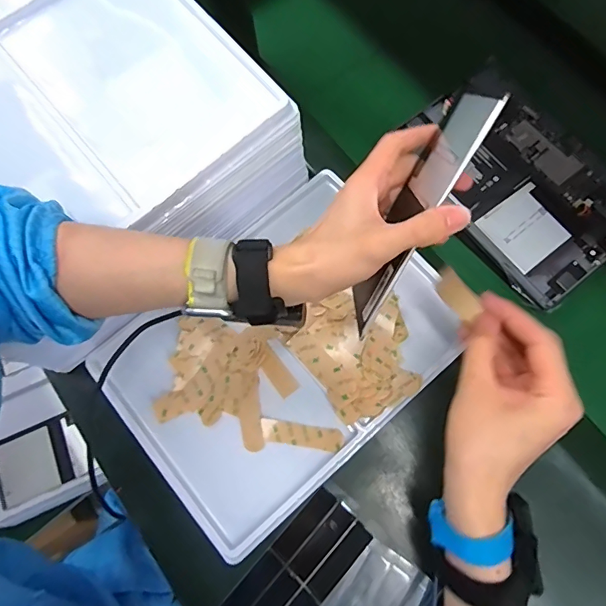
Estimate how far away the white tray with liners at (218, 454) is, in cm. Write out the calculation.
Endpoints: (155, 465), (422, 257)
True size ≈ 33.5 cm
Size in the image = √((422 − 155)² + (465 − 257)²) = 338 px
Focal length ≈ 460 px
Distance = focal length × true size ÷ size in the image = 460 × 33.5 ÷ 338 = 45.6 cm
